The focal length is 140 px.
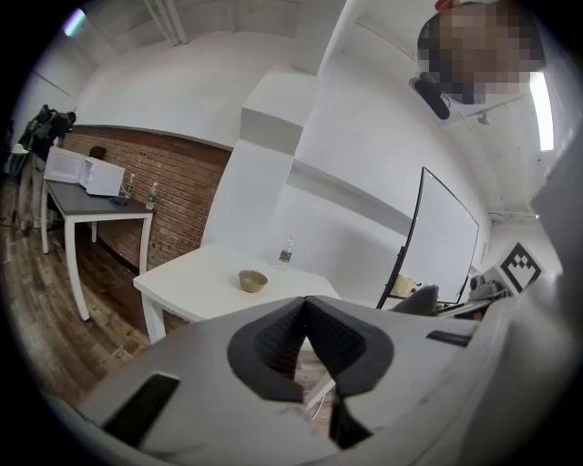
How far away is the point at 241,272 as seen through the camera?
50.0 centimetres

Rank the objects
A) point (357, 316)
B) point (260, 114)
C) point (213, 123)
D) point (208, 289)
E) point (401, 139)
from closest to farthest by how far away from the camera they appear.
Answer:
point (357, 316)
point (208, 289)
point (260, 114)
point (213, 123)
point (401, 139)

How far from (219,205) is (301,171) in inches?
25.51

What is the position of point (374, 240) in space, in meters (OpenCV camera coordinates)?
(0.737, 0.095, 1.196)

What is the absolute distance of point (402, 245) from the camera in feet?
4.191

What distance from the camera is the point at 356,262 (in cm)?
117.8

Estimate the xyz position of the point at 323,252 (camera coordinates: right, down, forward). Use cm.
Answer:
(22.1, 18.0, 111.0)

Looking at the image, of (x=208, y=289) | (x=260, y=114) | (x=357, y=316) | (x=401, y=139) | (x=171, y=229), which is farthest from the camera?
(x=401, y=139)

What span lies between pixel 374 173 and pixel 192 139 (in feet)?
4.864

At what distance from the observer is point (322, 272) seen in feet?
3.687

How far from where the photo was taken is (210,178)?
919 millimetres

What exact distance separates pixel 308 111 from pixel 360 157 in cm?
53.5

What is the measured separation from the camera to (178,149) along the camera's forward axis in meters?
0.834

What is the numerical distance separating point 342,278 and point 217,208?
114.6 cm

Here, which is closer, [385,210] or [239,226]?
[239,226]

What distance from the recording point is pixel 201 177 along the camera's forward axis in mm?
903

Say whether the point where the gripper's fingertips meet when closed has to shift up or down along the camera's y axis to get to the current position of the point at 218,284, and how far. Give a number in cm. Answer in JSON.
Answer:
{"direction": "down", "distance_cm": 13.8}

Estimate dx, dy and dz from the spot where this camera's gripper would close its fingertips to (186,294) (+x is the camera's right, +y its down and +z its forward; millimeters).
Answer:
(-324, 129, 198)

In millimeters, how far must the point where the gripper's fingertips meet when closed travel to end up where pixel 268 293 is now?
464

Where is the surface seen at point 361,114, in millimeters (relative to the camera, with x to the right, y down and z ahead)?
(566, -1034, 927)

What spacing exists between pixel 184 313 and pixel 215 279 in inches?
7.51

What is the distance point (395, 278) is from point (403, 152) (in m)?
1.199

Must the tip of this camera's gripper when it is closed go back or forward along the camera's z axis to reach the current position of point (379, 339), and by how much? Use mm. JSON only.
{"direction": "back", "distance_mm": 64}

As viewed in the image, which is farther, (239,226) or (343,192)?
(343,192)

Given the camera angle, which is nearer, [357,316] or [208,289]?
[357,316]

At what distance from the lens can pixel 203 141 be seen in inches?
31.59

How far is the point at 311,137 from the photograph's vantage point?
87.1 centimetres
